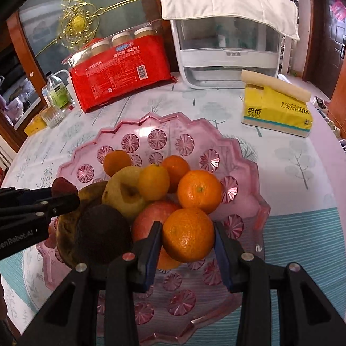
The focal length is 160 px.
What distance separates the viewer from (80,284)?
0.05m

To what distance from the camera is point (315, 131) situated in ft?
0.77

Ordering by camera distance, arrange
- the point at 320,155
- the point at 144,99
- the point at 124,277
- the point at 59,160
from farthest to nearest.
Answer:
the point at 144,99 → the point at 59,160 → the point at 320,155 → the point at 124,277

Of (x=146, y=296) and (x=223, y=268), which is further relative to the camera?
(x=146, y=296)

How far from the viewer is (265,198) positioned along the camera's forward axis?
190 mm

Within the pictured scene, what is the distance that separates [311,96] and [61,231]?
2.70 metres

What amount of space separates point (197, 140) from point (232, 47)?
260 mm

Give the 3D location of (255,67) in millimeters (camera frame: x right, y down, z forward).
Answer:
(183, -251, 282)

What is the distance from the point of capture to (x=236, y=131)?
0.27 meters

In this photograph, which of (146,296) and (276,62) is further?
(276,62)

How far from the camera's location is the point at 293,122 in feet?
0.72

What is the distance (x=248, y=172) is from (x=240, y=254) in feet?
0.30

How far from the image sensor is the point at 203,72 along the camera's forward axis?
332mm

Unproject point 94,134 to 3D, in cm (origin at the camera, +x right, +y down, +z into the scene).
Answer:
(-19.5, -9.6, 35.9)

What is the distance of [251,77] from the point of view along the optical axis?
23.2 centimetres

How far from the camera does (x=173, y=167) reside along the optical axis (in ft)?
0.58

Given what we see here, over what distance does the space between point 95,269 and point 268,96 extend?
1.041 feet

